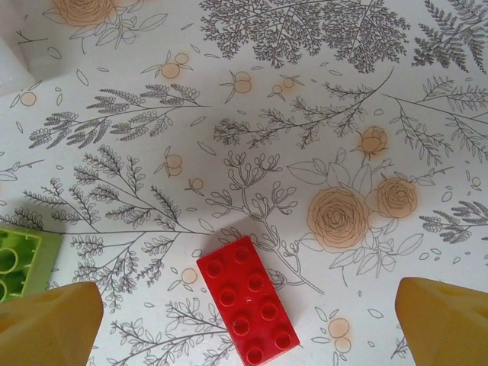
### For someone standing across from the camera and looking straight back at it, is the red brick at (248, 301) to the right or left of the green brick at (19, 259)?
Left

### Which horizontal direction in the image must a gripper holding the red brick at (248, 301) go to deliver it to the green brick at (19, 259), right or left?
Left

